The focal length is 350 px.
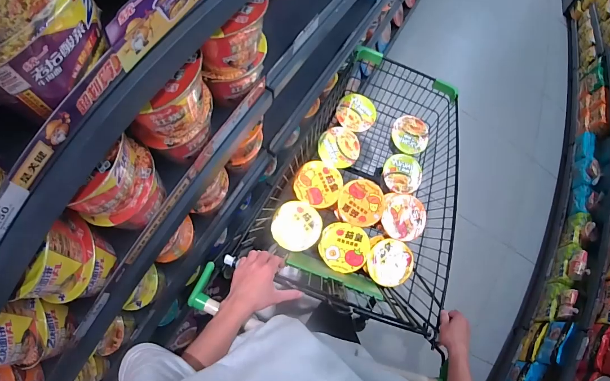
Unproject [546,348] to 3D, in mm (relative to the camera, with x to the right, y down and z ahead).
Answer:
(1134, 768, 1201)

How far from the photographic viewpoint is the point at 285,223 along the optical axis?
0.948 m

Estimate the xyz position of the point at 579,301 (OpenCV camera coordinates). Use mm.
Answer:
(1331, 574, 1219)

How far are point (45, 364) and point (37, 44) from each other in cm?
55.0

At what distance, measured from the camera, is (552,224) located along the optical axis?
65.28 inches

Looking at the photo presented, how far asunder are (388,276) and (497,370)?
1.163 metres

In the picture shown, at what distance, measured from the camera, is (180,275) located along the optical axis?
82.3cm

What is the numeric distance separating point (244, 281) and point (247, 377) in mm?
268

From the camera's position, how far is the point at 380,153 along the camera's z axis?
1.237m

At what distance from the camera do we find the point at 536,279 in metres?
1.560

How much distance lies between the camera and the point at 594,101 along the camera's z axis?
1680 millimetres

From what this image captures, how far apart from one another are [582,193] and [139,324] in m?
2.207

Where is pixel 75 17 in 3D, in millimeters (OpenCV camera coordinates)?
(-164, -120, 183)

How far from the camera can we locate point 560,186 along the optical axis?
68.21 inches

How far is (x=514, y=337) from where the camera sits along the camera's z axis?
1.493m

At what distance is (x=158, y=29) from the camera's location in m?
0.273
